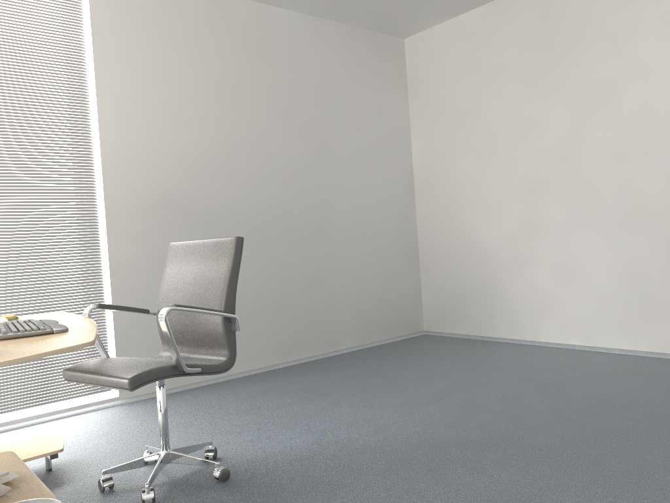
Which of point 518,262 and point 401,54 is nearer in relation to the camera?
point 518,262

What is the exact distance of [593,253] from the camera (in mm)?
4525

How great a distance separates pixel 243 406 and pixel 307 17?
3.35 metres

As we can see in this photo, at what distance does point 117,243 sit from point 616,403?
128 inches

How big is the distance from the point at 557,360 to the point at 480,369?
60 cm

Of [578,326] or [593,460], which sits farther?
[578,326]

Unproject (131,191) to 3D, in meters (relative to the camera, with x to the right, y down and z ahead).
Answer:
(-1.41, -0.41, 4.02)

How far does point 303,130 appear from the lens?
5001 mm

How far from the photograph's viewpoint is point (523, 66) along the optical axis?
488cm

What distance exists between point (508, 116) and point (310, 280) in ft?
7.29

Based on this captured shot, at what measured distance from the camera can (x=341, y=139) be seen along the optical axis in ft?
17.3

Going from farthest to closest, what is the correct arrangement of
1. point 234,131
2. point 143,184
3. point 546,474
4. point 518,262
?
point 518,262 → point 234,131 → point 143,184 → point 546,474

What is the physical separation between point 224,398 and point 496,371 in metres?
1.89

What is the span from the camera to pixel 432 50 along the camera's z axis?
561cm

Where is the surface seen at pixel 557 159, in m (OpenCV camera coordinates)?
(1.80, -0.74, 4.70)

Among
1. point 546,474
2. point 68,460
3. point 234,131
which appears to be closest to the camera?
point 546,474

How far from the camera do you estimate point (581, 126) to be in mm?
4528

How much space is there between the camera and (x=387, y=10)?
5098 millimetres

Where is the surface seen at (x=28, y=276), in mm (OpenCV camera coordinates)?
(-1929, 154, 3652)

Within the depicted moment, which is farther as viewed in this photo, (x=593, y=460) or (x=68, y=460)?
(x=68, y=460)

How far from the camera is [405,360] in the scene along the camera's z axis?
4.68 metres

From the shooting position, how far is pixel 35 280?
3.68 metres

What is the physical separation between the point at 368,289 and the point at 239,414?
7.32 feet
